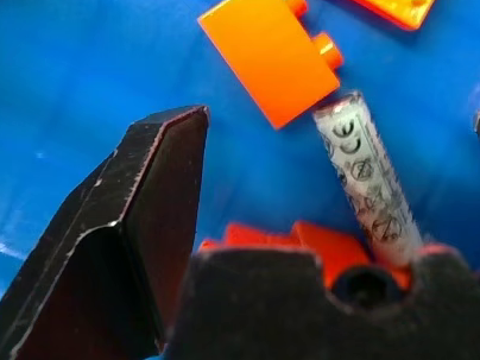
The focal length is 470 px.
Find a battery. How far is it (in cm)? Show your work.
Location: (354, 145)
Edge pixels: (346, 193), (395, 172)
Apparent span = sqrt((395 - 346)^2 + (193 - 172)^2) = 53 px
Actual span ≈ 1.4 cm
Depth = focal length * actual span / apparent span = 470 * 1.4 / 53 = 12.4 cm
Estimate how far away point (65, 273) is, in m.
0.056
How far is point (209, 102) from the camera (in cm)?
12.4
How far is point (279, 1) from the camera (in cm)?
10.8
